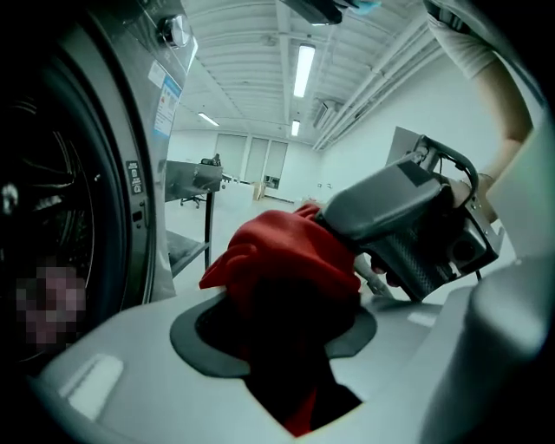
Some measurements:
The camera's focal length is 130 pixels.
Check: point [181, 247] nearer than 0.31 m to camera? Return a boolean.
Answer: false
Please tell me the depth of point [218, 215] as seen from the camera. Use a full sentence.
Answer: The camera is separated from point [218, 215] by 2.40 m.
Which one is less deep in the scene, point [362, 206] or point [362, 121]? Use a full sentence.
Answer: Comparing point [362, 206] and point [362, 121], the smaller distance from the camera belongs to point [362, 206].
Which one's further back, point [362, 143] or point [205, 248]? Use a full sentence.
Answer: Of the two, point [362, 143] and point [205, 248], the farther is point [362, 143].
